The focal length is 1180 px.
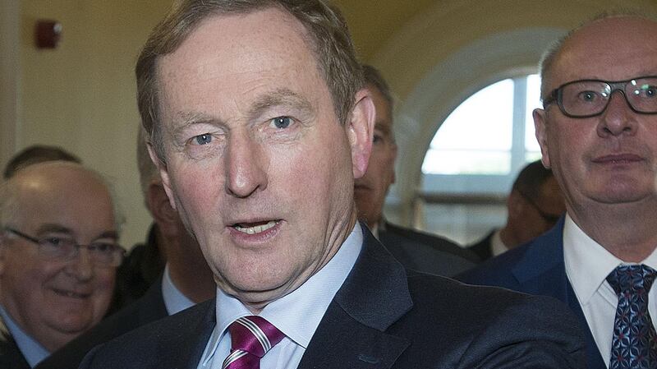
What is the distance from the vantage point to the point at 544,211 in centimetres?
590

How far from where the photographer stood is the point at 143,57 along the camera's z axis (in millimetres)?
2373

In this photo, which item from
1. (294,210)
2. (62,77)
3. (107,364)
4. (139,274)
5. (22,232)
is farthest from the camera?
(62,77)

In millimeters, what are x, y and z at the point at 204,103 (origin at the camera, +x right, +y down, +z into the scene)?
(-227, -148, 2164)

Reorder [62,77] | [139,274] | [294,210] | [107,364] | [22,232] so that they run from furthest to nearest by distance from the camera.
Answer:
[62,77], [139,274], [22,232], [107,364], [294,210]

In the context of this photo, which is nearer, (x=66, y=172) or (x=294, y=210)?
(x=294, y=210)

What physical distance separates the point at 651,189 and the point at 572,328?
1.14 metres

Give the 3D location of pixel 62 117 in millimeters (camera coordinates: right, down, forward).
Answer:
(-1687, -428, 7484)

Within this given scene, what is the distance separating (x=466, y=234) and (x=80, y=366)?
1113 centimetres

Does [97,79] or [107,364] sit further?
[97,79]

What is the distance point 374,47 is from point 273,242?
8144 millimetres

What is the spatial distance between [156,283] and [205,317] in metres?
1.40

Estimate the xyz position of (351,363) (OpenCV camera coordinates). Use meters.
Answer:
(0.04, 0.32, 2.11)

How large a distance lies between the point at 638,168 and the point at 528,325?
47.4 inches

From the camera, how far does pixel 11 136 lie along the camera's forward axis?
22.3ft

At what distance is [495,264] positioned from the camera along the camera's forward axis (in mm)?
3314

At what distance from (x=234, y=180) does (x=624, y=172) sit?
139 centimetres

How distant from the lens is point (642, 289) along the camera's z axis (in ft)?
9.93

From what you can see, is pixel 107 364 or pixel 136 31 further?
pixel 136 31

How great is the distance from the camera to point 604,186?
312 centimetres

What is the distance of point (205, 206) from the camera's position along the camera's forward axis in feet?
7.20

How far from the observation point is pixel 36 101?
7141 millimetres

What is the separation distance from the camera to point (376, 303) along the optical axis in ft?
7.24
